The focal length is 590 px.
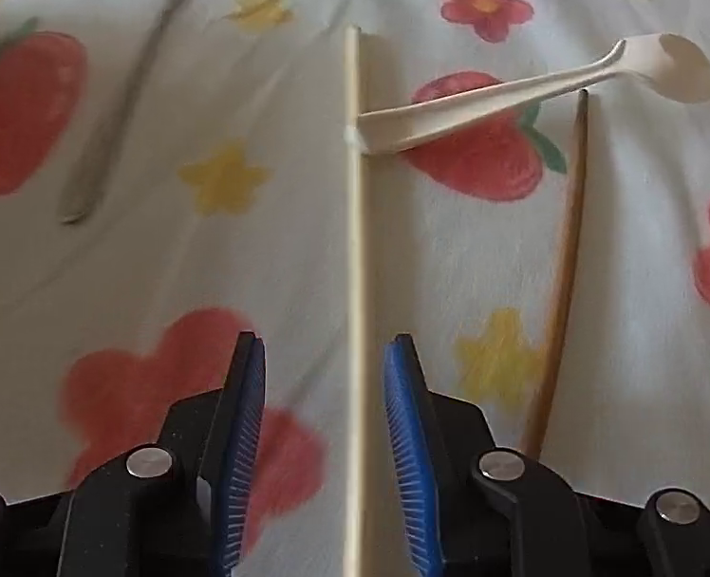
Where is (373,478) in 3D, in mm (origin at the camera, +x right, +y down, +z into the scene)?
(5, 46, 137)

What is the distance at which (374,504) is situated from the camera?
134mm

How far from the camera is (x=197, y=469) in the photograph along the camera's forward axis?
0.268ft

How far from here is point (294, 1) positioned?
0.193 metres

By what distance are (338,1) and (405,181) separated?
80 mm

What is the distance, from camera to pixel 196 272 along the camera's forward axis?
154 millimetres

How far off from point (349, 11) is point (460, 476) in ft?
0.547

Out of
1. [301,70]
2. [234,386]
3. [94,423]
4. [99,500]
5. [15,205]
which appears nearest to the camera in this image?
[99,500]

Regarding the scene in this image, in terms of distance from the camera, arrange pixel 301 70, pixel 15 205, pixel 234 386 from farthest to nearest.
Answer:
1. pixel 301 70
2. pixel 15 205
3. pixel 234 386

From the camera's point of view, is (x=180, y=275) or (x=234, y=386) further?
(x=180, y=275)

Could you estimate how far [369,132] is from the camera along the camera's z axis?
0.169 meters

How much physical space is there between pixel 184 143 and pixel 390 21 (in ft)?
0.278

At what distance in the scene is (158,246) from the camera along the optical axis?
15.6cm

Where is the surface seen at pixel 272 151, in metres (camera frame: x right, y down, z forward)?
(-0.024, -0.040, 0.169)

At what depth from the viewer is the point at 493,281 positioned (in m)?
0.157

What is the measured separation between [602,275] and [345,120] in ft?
0.295

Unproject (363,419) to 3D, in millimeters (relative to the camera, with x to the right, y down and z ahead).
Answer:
(2, 32, 142)

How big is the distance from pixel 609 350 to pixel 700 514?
0.084 m

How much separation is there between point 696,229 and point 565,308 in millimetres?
58

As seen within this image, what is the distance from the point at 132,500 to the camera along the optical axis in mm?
71

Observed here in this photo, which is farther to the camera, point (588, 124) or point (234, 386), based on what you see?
point (588, 124)

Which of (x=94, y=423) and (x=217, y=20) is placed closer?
(x=94, y=423)

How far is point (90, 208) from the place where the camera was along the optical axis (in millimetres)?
160
